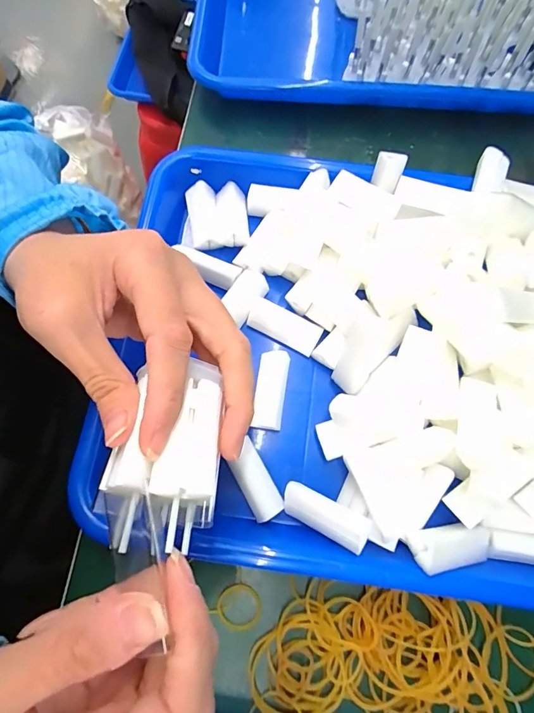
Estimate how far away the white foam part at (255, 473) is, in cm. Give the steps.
Edge pixels: (244, 440), (281, 512)
Physical span ≈ 4.5 cm
Apparent span = √((281 − 244)² + (512 − 440)²) = 81 px
Focal length ≈ 400 px
Distance = focal length × physical span / apparent span = 400 × 4.5 / 81 = 22.2 cm
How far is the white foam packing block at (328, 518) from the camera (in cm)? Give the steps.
Edge pixels: (283, 495), (367, 539)
Physical span ≈ 4.9 cm
Apparent span = √((367 − 283)² + (539 − 495)²) = 95 px
Distance = focal length × physical span / apparent span = 400 × 4.9 / 95 = 20.6 cm
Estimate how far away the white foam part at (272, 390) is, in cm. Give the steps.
Edge pixels: (277, 350), (265, 430)
Physical span ≈ 4.8 cm
Apparent span = √((277 − 265)² + (430 − 350)²) = 81 px
Distance = focal length × physical span / apparent span = 400 × 4.8 / 81 = 23.7 cm
